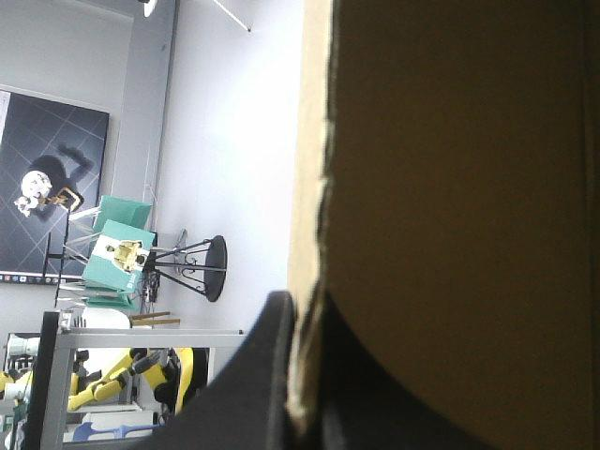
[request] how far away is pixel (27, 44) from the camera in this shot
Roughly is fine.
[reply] 154 in
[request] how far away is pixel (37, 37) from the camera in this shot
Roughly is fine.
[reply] 154 in
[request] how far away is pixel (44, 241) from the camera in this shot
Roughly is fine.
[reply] 153 in
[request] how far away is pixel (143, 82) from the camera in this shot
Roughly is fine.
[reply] 166 in
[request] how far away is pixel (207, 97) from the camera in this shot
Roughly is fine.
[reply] 140 in
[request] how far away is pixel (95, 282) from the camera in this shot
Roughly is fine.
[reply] 121 in
